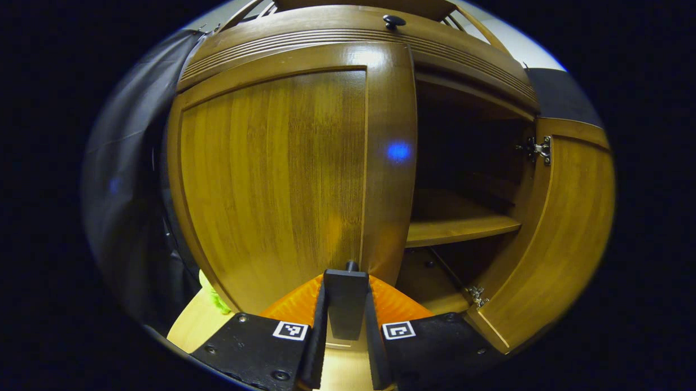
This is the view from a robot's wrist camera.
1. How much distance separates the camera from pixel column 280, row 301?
Around 8.8 cm.
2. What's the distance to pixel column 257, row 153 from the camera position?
11.0 cm or so.
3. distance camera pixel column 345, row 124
It's 10.2 cm away.
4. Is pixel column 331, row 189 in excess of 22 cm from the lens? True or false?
False.
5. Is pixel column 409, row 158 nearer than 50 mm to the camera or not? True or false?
False.
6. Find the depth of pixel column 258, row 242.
13.4 cm.
